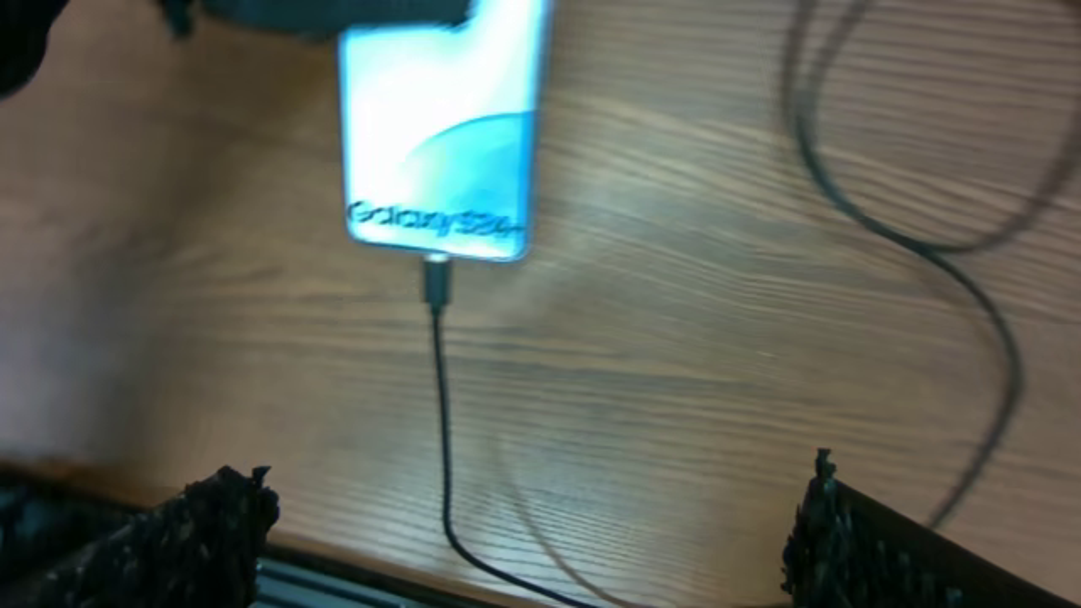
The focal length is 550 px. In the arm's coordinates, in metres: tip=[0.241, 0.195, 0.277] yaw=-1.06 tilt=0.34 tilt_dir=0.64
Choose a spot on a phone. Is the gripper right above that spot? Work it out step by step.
Phone: at (441, 83)
Spot straight below the gripper: (556, 315)
Offset right in the picture ≈ -0.040 m
Offset up in the picture ≈ 0.104 m
Picture right, in the arm's axes = (cos(yaw), sin(yaw)) = (cos(-1.06), sin(-1.06)) = (0.489, -0.872)
Picture up, in the arm's axes = (-sin(yaw), cos(yaw)) = (0.872, 0.489)
Move = offset right · picture right + offset up · picture up = -0.040 · (0.489, -0.872) + 0.104 · (0.872, 0.489) = (0.071, 0.086) m
New position = tip + move = (0.241, 0.195) + (0.071, 0.086) = (0.312, 0.281) m
Length of the move = √(0.071² + 0.086²) = 0.112 m
Lined up (within 0.02 m)? 0.112 ≥ 0.02, so no
